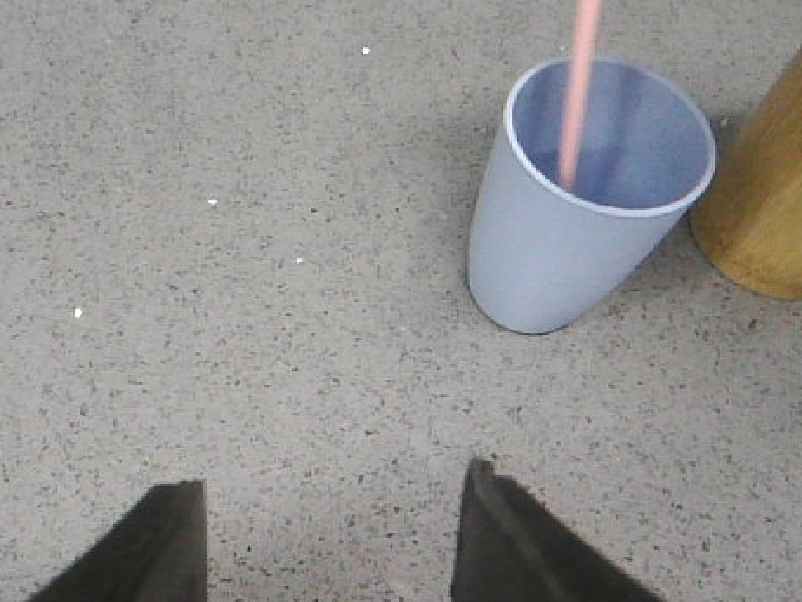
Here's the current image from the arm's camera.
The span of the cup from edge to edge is 7.2 cm.
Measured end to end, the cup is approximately 11.5 cm.
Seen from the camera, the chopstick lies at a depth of 31.3 cm.
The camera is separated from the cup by 32.3 cm.
